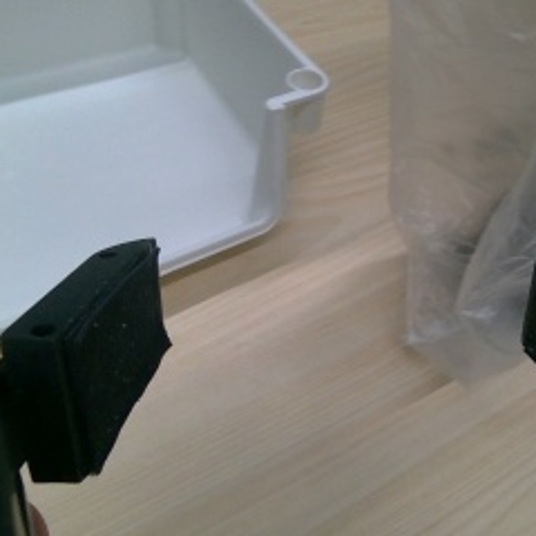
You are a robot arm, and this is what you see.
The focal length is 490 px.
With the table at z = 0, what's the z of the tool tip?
The tips are 0.12 meters up.
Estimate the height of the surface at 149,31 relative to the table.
Its height is 0.02 meters.
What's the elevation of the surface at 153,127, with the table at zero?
Its height is 0.00 meters.
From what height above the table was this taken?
It's 0.21 meters up.
